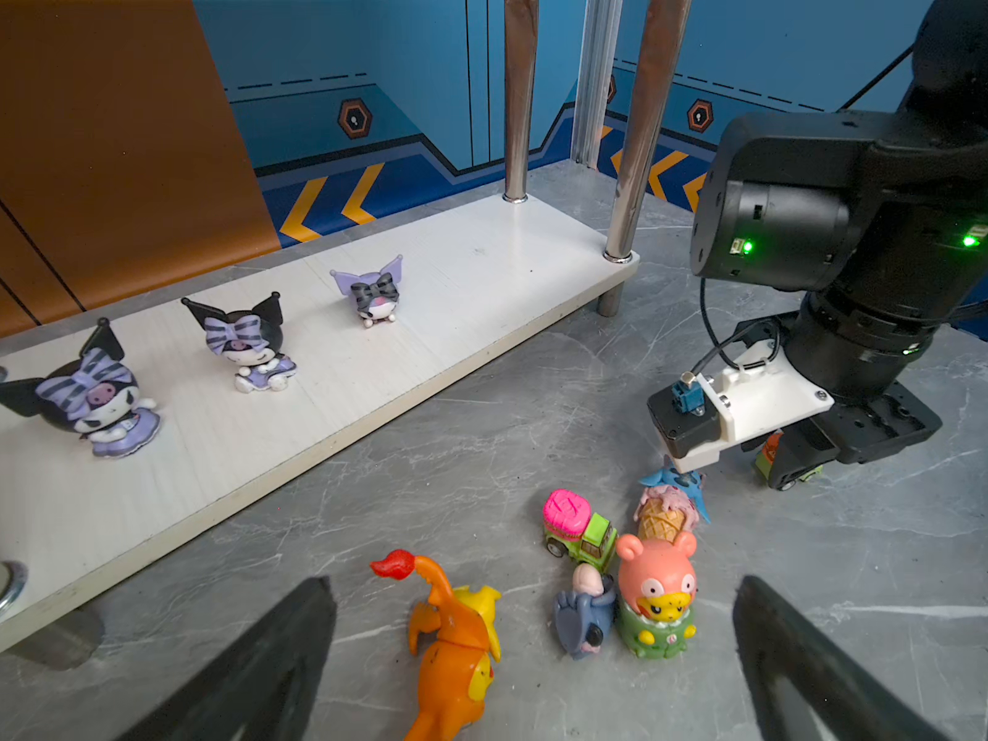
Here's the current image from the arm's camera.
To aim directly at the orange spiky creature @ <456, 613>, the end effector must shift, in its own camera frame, down.
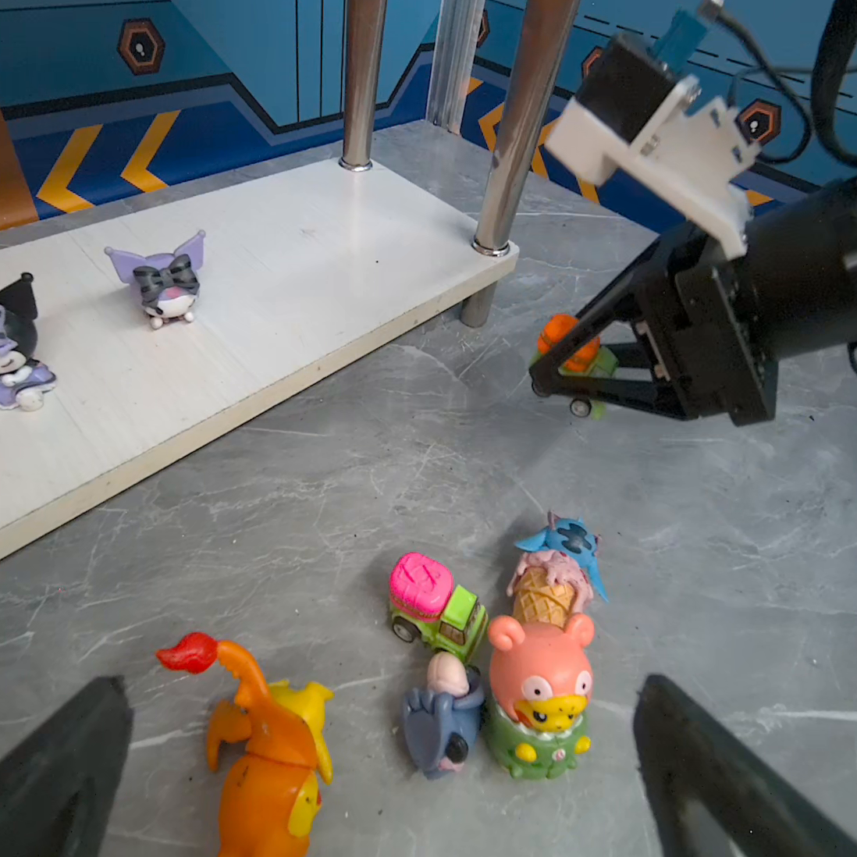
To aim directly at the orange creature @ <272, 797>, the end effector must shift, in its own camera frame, down.
